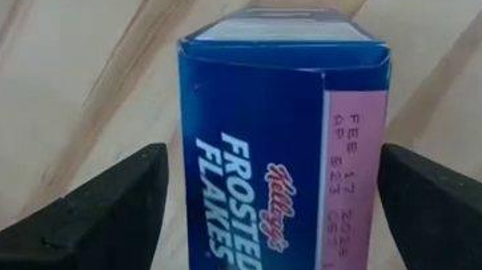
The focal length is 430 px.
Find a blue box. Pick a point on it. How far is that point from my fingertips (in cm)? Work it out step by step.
Where the fingertips would meet: pixel (274, 162), depth ≈ 11.0 cm
Blue box: pixel (285, 162), depth ≈ 9.1 cm
Forward = object depth − fingertip depth = 9.1 − 11.0 = -1.9 cm
Right of the fingertips ≈ 0.1 cm
Down from the fingertips ≈ -0.3 cm
Total distance = √(forward² + right² + down²) = √((-1.9)² + 0.1² + (-0.3)²) = 1.9 cm
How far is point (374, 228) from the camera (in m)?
0.230
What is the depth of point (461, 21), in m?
0.197
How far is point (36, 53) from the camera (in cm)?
22.4
